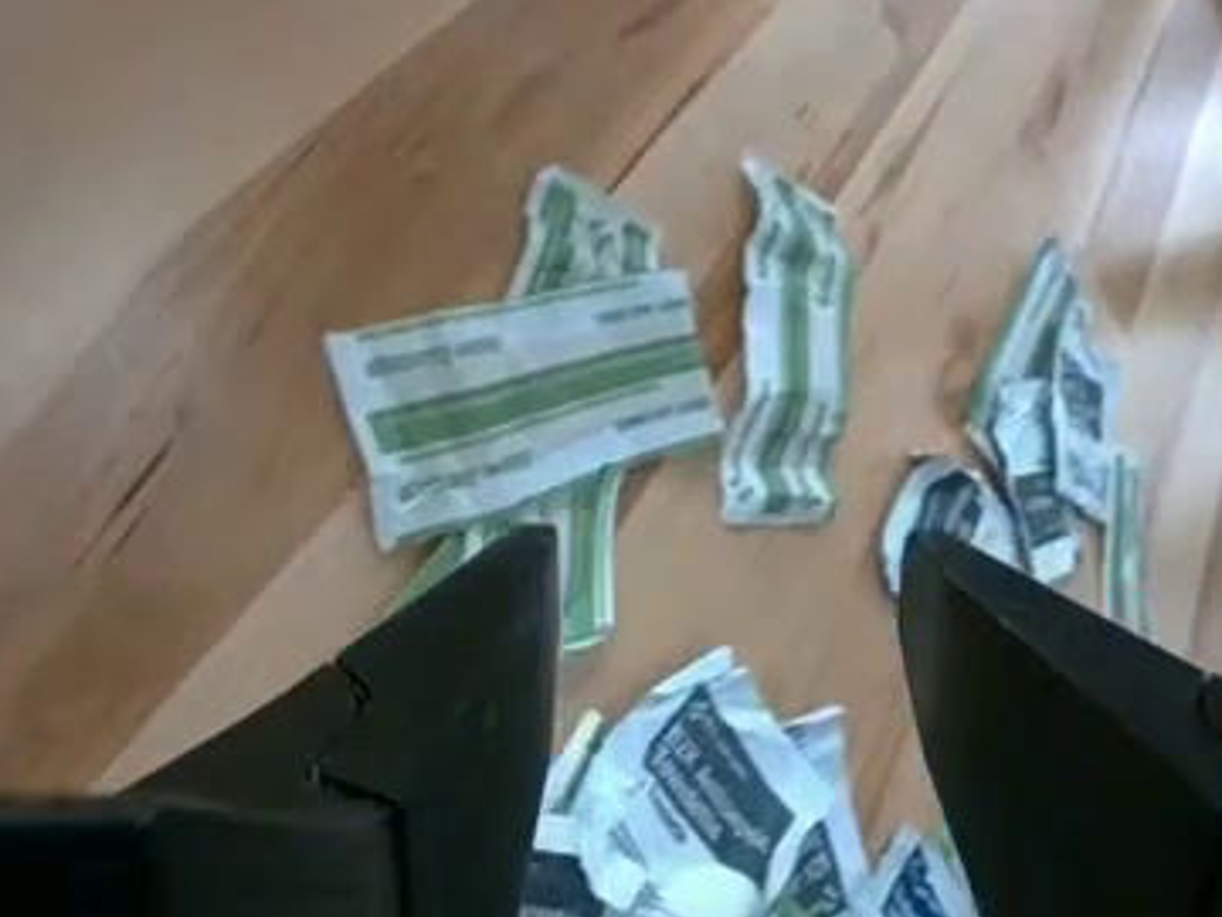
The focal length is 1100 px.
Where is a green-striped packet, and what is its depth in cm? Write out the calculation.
Pixel: (779, 443)
Edges: (779, 524), (803, 189)
Apparent span = sqrt((803 - 779)^2 + (524 - 189)^2) = 336 px
Real span: about 7.8 cm
Depth = focal length * real span / apparent span = 1100 * 7.8 / 336 = 25.5 cm
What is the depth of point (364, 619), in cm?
16.3
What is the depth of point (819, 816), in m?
0.218
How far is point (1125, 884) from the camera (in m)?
0.065
